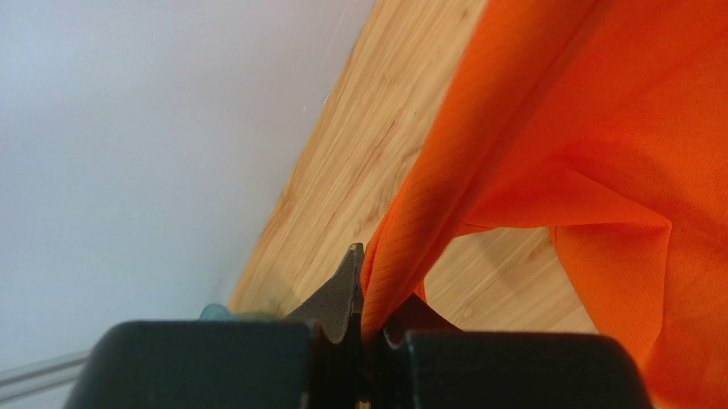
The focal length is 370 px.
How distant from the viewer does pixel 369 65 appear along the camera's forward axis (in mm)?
354

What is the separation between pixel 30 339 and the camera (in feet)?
1.433

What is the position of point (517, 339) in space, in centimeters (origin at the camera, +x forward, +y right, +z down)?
(3.2, 1.3, 1.2)

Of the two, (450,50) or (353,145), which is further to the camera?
(353,145)

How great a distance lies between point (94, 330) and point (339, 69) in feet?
1.532

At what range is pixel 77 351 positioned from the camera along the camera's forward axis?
49.8 cm

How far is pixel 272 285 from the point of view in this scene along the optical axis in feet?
1.666

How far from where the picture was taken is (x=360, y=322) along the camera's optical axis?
0.075m

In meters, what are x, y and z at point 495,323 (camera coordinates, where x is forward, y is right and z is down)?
(0.277, 0.095, 0.087)

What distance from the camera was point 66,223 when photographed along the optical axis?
0.345 meters

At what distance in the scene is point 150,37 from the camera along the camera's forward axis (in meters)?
0.268

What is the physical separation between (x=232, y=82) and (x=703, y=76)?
328 mm

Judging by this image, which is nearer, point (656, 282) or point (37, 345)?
point (656, 282)

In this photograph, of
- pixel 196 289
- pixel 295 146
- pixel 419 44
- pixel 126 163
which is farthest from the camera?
pixel 196 289

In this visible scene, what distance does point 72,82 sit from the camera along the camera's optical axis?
26.3cm

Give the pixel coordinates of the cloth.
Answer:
(529,153)

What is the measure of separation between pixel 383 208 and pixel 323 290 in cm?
25.9

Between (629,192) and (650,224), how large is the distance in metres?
0.020
